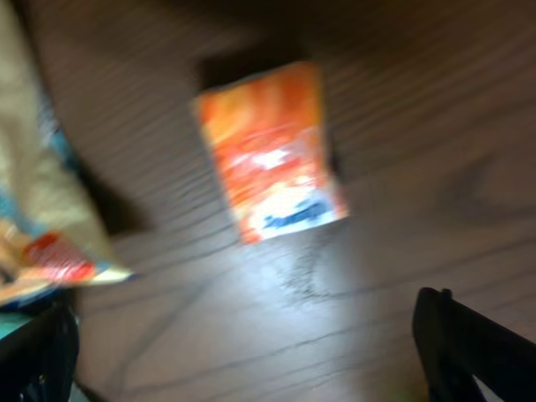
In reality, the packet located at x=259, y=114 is 5 centimeters wide.
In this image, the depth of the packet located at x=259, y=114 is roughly 16 centimeters.
